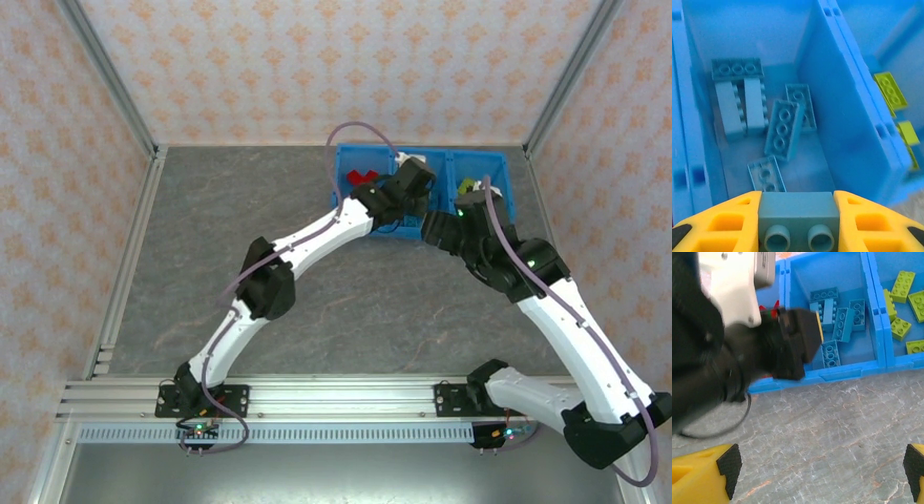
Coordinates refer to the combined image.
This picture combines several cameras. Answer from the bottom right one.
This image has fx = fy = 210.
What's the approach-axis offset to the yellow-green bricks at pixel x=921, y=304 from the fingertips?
13.9 in

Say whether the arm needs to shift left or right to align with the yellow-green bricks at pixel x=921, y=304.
Right

